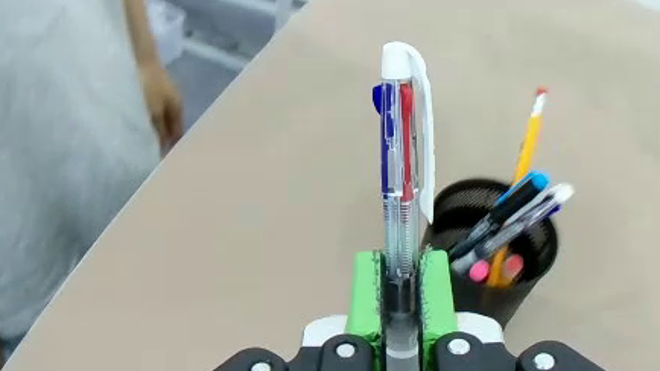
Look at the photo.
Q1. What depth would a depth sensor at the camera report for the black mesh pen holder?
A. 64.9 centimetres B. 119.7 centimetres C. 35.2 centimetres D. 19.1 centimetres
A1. C.

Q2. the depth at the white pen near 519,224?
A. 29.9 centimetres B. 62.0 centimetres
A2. A.

